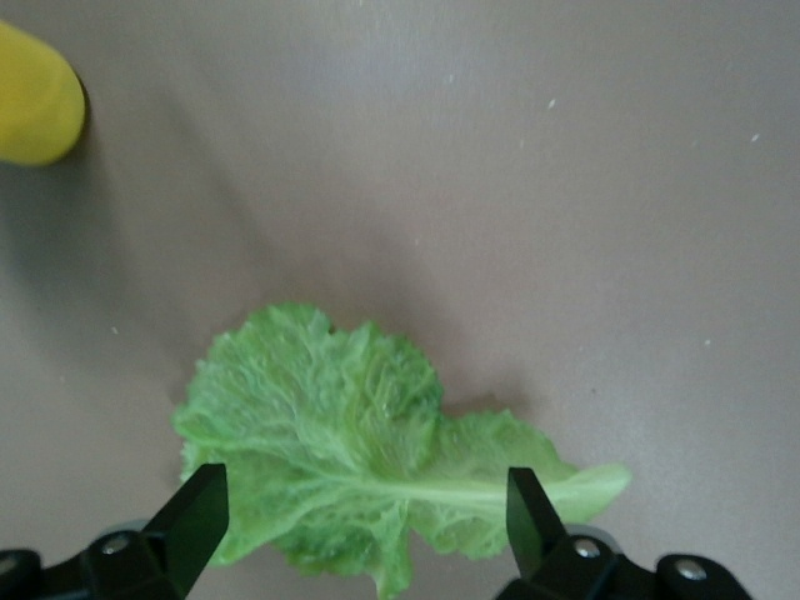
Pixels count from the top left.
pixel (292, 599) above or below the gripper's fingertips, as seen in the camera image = below
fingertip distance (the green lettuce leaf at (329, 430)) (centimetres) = 3.1
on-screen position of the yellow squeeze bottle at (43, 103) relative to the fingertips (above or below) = above
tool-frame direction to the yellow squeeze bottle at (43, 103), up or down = up
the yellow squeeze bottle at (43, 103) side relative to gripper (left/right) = left
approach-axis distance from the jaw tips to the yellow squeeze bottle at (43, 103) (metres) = 0.014
